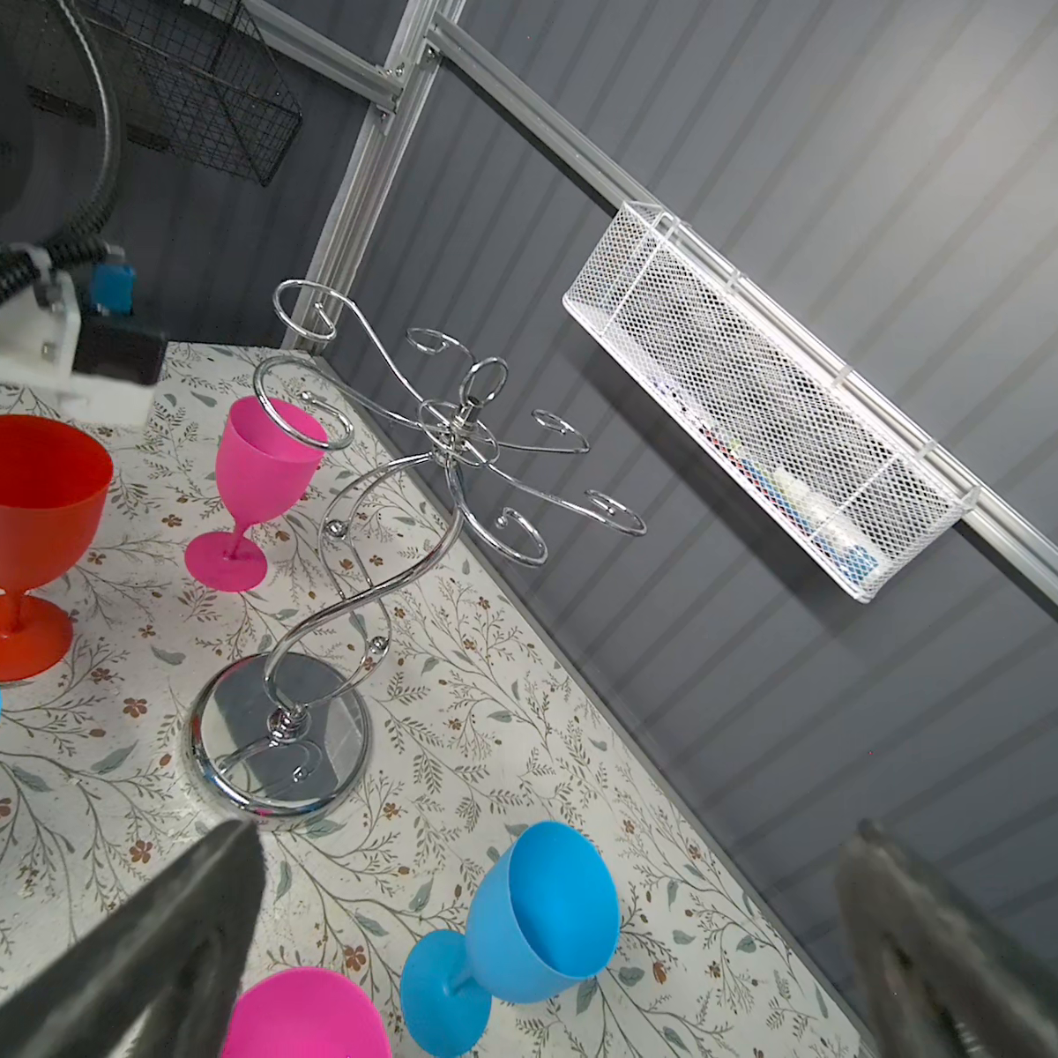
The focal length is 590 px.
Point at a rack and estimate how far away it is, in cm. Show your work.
Pixel: (858, 497)
Edges: (603, 236), (919, 550)
Span in pixels = sqrt((919 - 603)**2 + (550 - 236)**2) = 445 px
Physical span ~ 38.0 cm
Distance from the camera = focal length * physical span / span in pixels = 590 * 38.0 / 445 = 50.4 cm
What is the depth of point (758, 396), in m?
0.50
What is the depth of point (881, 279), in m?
0.55
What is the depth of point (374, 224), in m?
0.89
